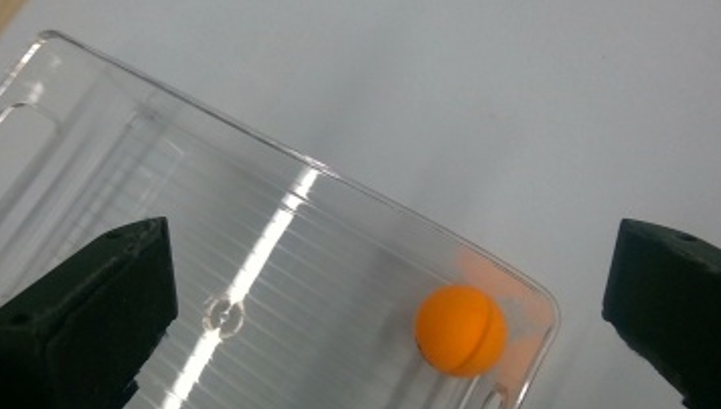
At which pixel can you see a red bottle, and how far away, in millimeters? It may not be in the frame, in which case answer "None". None
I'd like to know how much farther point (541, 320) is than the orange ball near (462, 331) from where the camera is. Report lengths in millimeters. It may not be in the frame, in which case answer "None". 42 millimeters
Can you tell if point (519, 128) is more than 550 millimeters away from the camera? no
